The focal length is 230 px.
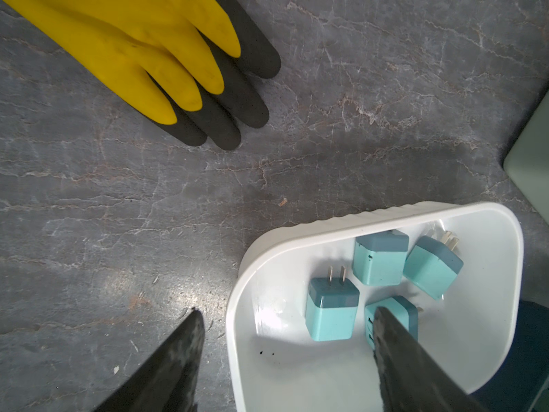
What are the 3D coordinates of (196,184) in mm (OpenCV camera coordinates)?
(-61, -16, 185)

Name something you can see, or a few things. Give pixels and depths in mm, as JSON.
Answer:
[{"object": "yellow glove", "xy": [153, 64], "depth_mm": 143}]

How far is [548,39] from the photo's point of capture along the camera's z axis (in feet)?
0.743

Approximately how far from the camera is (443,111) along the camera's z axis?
217 mm

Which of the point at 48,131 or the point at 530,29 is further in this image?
the point at 530,29

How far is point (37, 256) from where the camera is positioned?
17.3 centimetres

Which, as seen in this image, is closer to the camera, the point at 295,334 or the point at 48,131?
the point at 48,131

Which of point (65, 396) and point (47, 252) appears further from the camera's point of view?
point (65, 396)

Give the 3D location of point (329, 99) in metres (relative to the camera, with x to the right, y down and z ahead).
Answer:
(0.047, -0.085, 0.193)

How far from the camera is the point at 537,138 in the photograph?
0.709 ft

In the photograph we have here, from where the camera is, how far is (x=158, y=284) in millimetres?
193

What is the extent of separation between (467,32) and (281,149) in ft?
0.690

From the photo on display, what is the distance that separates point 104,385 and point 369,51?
1.126 ft

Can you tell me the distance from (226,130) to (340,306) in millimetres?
166

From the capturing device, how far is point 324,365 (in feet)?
0.791

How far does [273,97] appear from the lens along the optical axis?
184 millimetres

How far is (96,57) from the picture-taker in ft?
0.463

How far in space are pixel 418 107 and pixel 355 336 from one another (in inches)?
8.84
